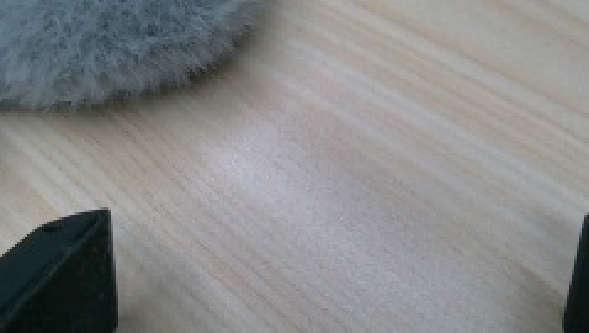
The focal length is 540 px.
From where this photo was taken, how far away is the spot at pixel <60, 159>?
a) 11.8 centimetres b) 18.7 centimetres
a
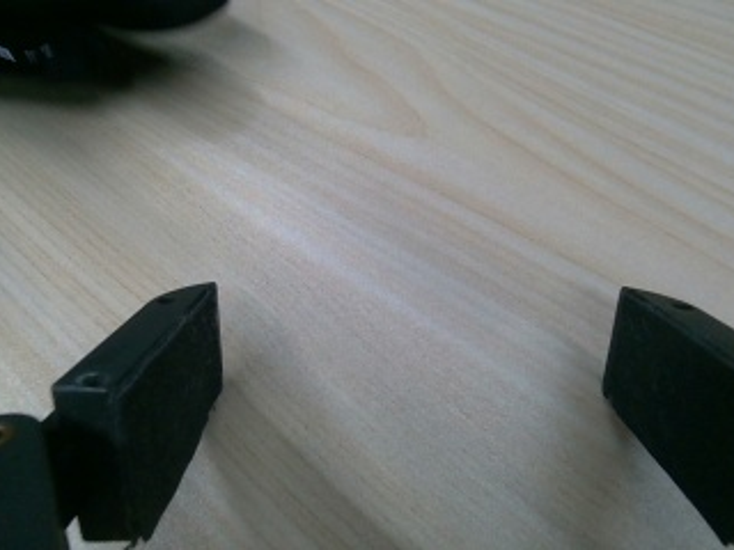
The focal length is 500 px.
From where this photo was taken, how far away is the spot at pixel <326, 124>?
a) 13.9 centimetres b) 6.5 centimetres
a
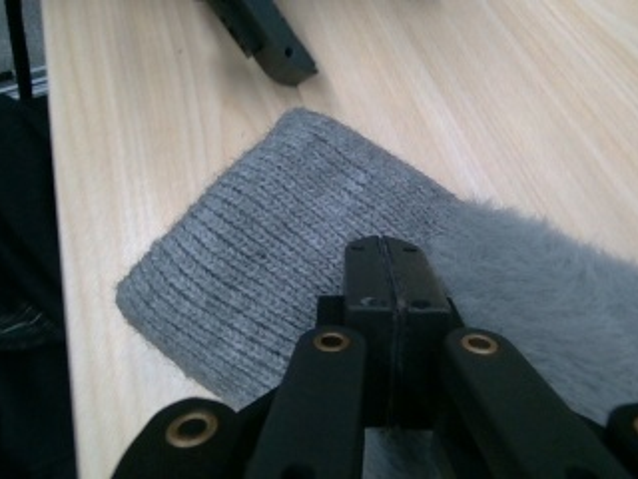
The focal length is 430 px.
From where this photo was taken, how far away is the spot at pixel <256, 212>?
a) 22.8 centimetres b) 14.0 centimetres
b
